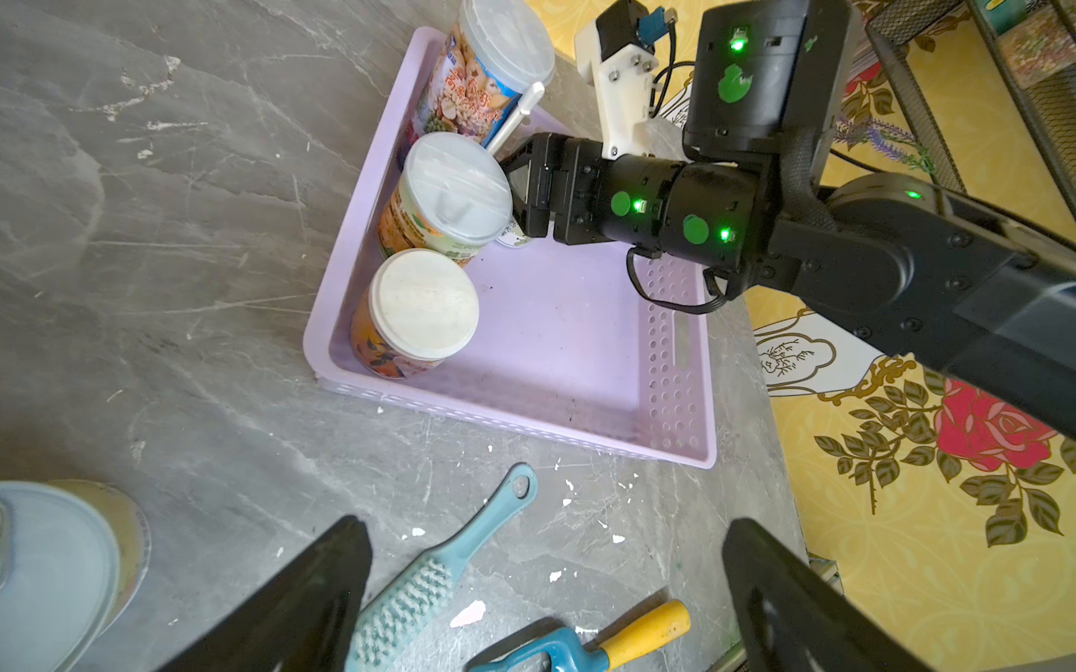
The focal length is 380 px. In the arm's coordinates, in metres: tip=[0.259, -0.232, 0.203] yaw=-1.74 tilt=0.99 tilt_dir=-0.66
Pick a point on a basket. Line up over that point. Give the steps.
Basket: pixel (553, 355)
Where the gripper would land: (362, 502)
Gap right in the picture ≈ 0.156 m
Gap up in the picture ≈ 0.119 m
Picture right, in the arm's axes = (cos(yaw), sin(yaw)) = (cos(-1.74), sin(-1.74)) = (-0.168, -0.986)
Picture up, in the arm's axes = (-sin(yaw), cos(yaw)) = (0.986, -0.168)
Move = gap right · picture right + gap up · picture up = 0.156 · (-0.168, -0.986) + 0.119 · (0.986, -0.168) = (0.091, -0.174) m
Target = tip + move = (0.259, -0.232) + (0.091, -0.174) = (0.350, -0.406) m
Length of the move = √(0.091² + (-0.174)²) = 0.196 m
Already lined up (within 0.02 m)? 0.196 ≥ 0.02, so no
